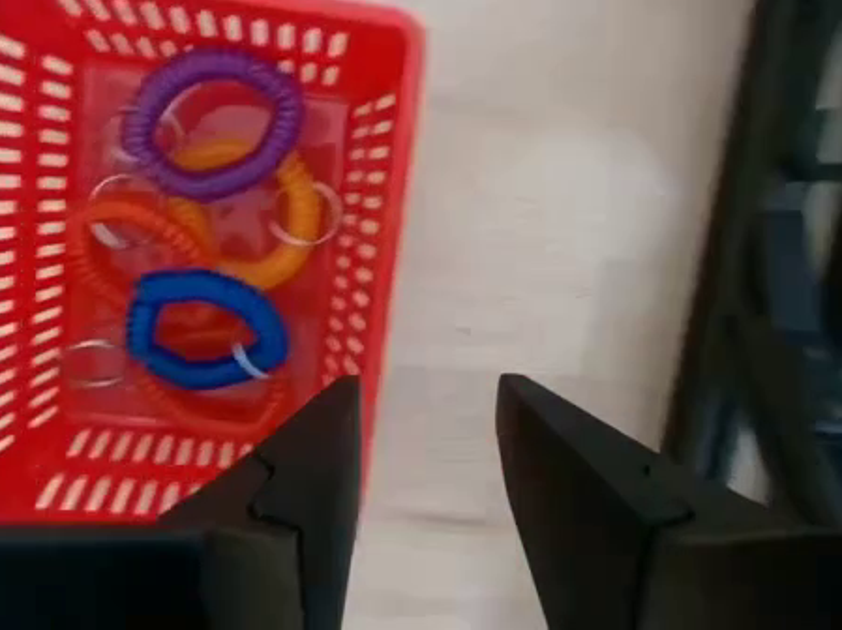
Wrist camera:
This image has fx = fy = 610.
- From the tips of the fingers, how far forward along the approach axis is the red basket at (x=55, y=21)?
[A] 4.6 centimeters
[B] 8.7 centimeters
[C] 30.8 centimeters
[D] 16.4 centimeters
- B
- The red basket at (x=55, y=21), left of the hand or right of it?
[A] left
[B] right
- A
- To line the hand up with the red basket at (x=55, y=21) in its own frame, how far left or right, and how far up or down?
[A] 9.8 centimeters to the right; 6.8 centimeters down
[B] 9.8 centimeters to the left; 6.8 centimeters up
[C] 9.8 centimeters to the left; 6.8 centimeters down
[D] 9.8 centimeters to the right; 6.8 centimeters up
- B
